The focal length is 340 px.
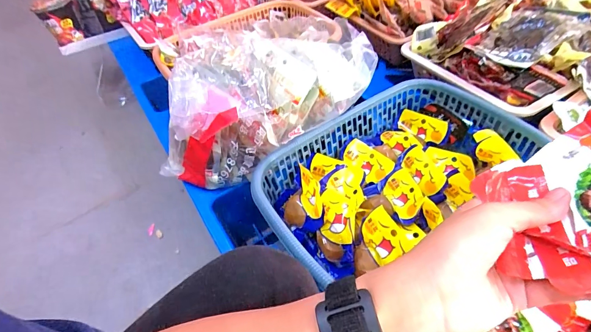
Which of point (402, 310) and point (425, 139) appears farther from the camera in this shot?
point (425, 139)

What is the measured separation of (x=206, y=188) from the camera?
531 millimetres

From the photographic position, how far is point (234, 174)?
50.1 centimetres

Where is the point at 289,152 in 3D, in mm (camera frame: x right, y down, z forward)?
(-8, -18, 456)

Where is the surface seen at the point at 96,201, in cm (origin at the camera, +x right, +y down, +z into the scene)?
(-40.2, 7.1, 69.9)

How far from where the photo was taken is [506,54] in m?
0.506

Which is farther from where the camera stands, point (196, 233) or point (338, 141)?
point (196, 233)

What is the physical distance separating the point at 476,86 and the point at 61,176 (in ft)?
2.780

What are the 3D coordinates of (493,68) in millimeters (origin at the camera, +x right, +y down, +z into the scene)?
(294, -144, 501)

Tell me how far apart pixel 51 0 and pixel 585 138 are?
3.948 feet

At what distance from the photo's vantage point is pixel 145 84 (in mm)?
805

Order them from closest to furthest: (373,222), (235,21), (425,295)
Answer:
(425,295), (373,222), (235,21)

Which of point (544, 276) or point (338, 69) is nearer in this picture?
point (544, 276)

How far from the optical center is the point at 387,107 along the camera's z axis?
52.5 centimetres

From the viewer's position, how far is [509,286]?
0.729 feet

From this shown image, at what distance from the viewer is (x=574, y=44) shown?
0.520 m

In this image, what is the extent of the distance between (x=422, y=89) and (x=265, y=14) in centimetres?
43.7

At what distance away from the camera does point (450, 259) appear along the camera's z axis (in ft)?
0.651

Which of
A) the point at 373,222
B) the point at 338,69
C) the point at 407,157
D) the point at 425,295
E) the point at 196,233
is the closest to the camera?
the point at 425,295

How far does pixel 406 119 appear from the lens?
53.7 centimetres

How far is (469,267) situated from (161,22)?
83.8 cm

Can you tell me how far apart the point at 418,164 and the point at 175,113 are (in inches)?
12.70

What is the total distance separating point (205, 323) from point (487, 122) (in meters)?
0.438
